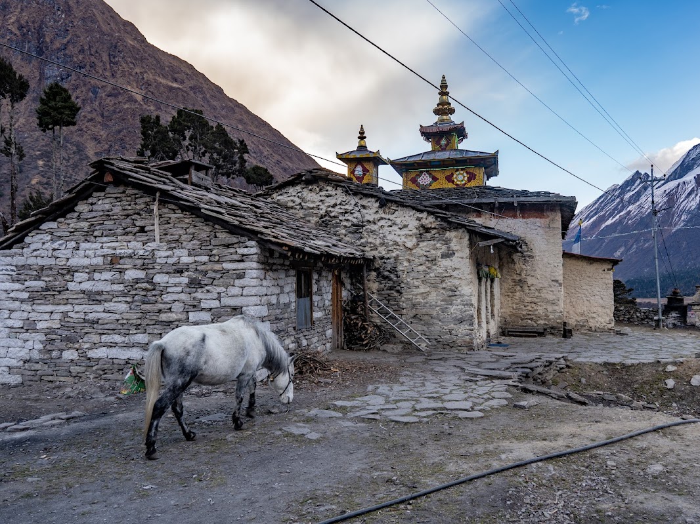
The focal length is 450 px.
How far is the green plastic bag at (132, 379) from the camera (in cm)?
529.7
